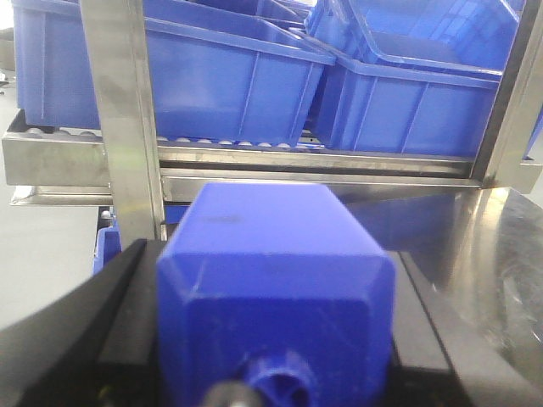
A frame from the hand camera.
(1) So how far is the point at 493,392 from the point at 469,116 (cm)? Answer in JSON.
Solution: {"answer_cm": 79.2}
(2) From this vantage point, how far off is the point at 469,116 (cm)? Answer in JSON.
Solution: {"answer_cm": 75.9}
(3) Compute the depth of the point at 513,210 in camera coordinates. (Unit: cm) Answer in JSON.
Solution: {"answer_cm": 68.4}
